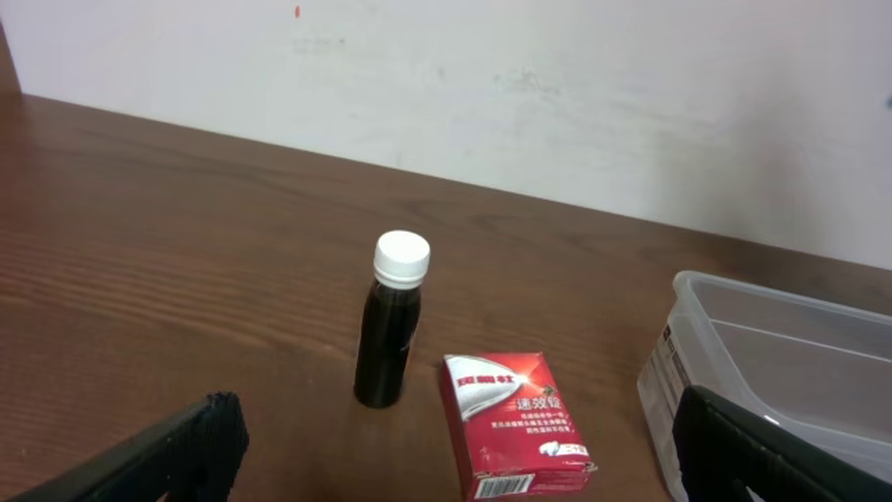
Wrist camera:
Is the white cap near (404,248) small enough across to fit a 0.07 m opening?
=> Yes
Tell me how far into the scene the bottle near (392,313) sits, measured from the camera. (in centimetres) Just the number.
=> 25.0
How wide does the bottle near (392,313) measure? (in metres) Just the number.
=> 0.029
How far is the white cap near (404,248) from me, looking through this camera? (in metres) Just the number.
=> 0.239
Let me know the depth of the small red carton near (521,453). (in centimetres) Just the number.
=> 24.4
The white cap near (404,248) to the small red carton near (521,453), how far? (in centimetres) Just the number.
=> 12.7
